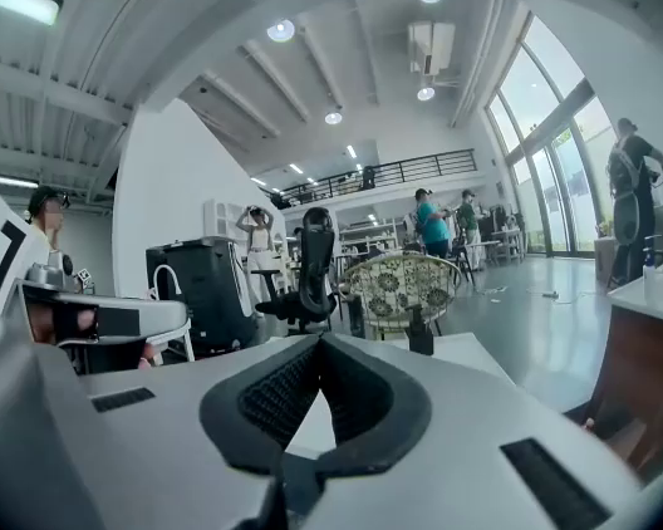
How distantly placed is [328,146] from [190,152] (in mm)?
4681

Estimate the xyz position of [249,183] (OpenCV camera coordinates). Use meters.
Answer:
(-1.865, -1.803, 3.790)

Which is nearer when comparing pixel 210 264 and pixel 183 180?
pixel 210 264

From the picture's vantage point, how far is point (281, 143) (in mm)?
5968

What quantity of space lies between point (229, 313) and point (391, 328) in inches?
53.59

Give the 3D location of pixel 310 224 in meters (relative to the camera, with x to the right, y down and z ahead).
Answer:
(-0.148, -0.290, 1.318)

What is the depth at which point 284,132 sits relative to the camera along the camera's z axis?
229.61 inches

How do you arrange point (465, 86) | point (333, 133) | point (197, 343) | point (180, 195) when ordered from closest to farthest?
point (197, 343) → point (180, 195) → point (465, 86) → point (333, 133)

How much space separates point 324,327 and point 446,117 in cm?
707.0

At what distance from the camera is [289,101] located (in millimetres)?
4768

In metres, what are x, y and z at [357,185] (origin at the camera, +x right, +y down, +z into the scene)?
(0.900, -2.704, 6.048)

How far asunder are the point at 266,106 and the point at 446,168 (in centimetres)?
627.2

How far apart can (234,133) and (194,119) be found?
415.7 cm

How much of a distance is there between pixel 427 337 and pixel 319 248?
3.472 feet

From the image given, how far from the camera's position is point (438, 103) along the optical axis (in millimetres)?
4340

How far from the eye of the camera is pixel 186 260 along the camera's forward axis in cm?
134.0

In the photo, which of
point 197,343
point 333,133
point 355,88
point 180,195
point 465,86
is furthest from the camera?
point 333,133

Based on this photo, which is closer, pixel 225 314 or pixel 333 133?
pixel 225 314

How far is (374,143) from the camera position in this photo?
18.085 ft

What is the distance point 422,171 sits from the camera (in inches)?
207.96

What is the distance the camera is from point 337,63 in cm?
338.5

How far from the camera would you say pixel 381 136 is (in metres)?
5.284

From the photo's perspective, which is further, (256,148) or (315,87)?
(256,148)
